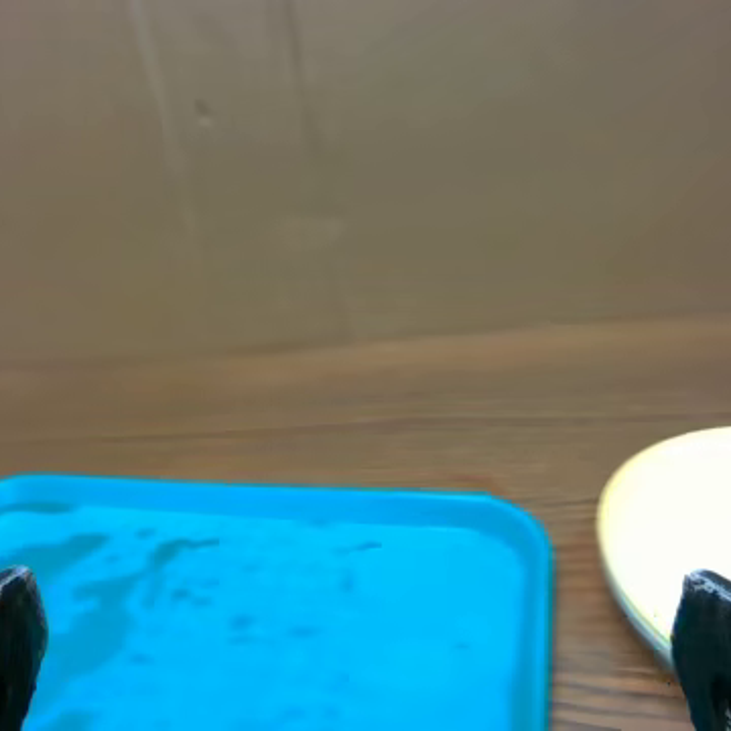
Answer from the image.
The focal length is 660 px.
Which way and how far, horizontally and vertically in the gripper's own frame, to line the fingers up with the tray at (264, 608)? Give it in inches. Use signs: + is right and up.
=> (-1.9, -7.5)
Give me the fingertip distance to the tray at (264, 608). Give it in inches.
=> 10.7
